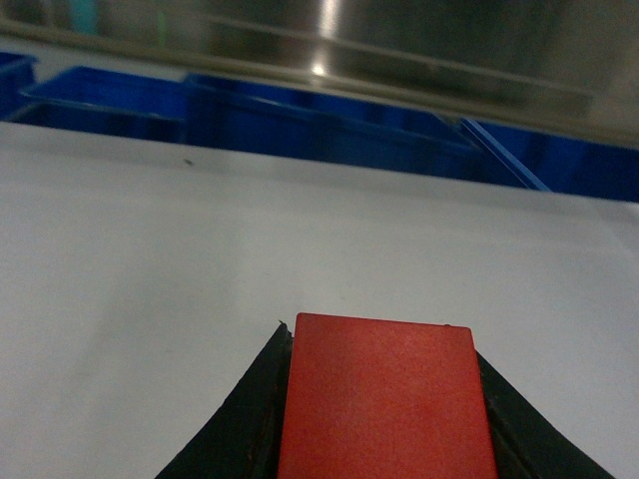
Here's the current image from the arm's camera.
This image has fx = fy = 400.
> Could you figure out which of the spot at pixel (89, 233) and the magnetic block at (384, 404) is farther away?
spot at pixel (89, 233)
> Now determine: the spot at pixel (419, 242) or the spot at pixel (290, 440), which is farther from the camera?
spot at pixel (419, 242)
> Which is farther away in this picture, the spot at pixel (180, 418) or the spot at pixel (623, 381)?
spot at pixel (623, 381)
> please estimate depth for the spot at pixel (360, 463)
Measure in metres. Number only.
0.064
